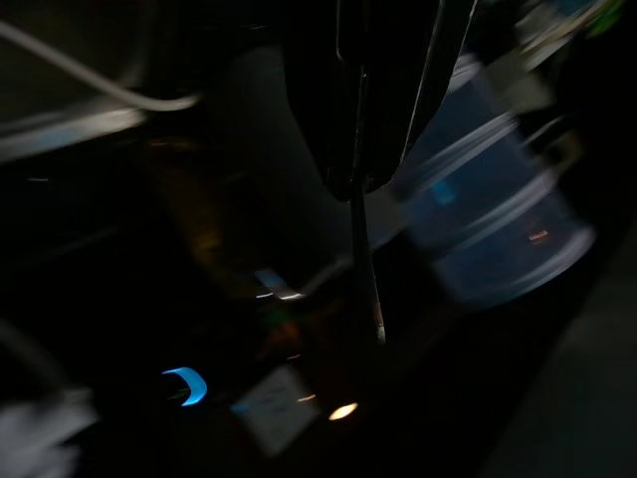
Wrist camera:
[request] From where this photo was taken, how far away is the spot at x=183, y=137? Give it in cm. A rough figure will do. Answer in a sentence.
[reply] The spot at x=183, y=137 lies at roughly 49 cm from the camera.
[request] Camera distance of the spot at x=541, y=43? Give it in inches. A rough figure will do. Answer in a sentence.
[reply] Looking through the camera, the spot at x=541, y=43 is about 35 in away.
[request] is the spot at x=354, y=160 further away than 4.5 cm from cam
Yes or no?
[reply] Yes.
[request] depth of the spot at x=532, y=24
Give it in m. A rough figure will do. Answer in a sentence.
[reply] The camera sees the spot at x=532, y=24 at a depth of 0.87 m.
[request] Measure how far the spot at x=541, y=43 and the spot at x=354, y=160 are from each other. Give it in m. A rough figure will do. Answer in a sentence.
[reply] The spot at x=541, y=43 and the spot at x=354, y=160 are 1.05 m apart.
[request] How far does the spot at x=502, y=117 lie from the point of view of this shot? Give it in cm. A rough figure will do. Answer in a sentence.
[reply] From the lens, the spot at x=502, y=117 is about 55 cm away.
